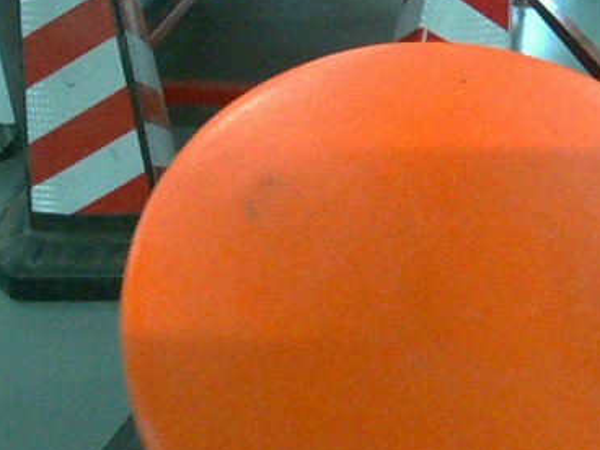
Query: What is the distance between the camera and the surface at (57, 286)?
[A] 21 in [B] 123 in [C] 68 in [D] 38 in
Result: D
Query: What is the distance between the camera and the surface at (299, 348)?
[A] 5 in [B] 3 in
Result: B
Query: What is the distance between the camera and the surface at (248, 155)?
[A] 3 in [B] 2 in
Result: A
Query: What is the distance between the camera and the surface at (566, 31)?
[A] 112 in [B] 68 in [C] 41 in
Result: B
Query: What is the distance between the camera and the surface at (589, 160)?
[A] 2 in [B] 3 in
Result: B
Query: What is the distance between the camera and the surface at (66, 160)?
[A] 19 in [B] 10 in [C] 38 in
Result: C
